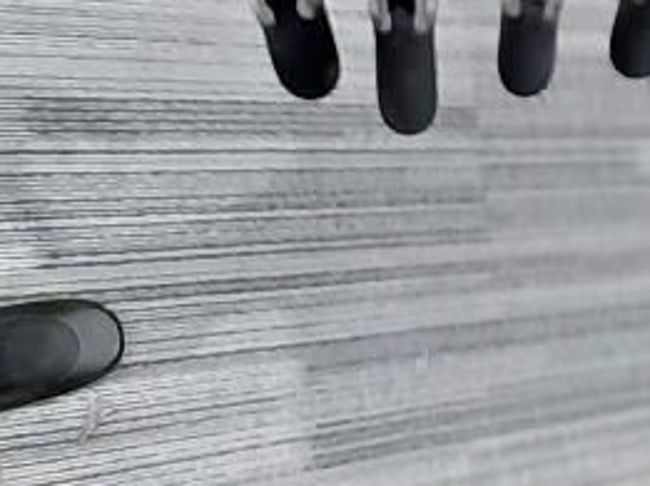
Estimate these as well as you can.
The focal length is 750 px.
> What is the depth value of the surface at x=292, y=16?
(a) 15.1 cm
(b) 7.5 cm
(a)
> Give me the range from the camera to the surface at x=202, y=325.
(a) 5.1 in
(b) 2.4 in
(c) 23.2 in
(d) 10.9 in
(c)
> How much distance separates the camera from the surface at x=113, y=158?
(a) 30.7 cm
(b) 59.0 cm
(b)
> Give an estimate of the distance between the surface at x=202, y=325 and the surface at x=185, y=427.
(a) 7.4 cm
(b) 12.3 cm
(a)
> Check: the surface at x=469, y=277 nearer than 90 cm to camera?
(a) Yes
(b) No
(a)
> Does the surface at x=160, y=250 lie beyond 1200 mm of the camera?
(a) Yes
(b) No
(b)
